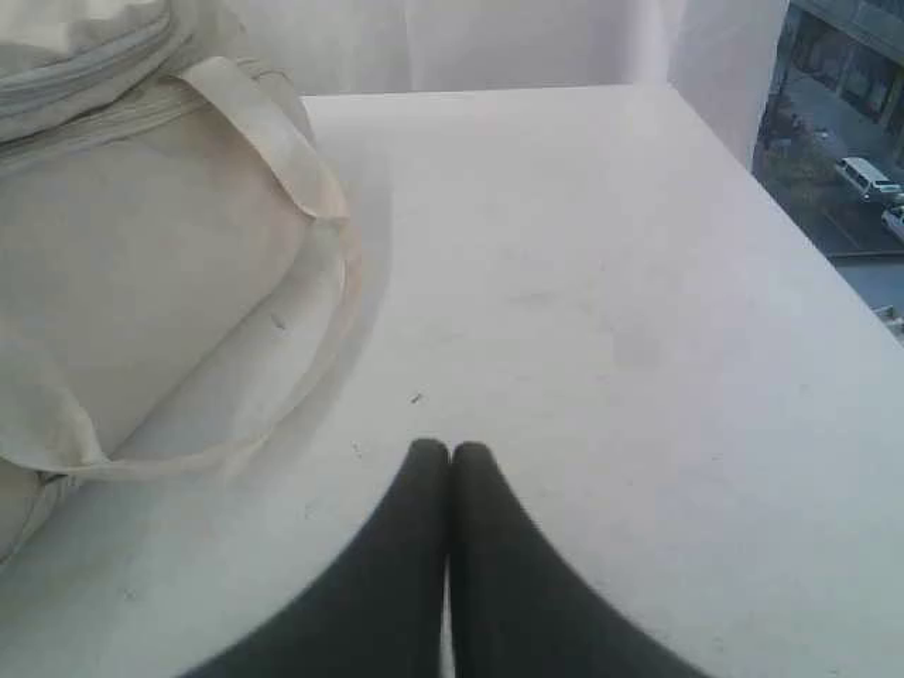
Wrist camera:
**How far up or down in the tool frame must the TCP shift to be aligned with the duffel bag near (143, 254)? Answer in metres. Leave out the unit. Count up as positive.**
-0.020

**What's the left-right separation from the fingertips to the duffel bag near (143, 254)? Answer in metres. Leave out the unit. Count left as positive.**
+0.144

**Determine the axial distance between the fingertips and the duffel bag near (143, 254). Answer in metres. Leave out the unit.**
0.225

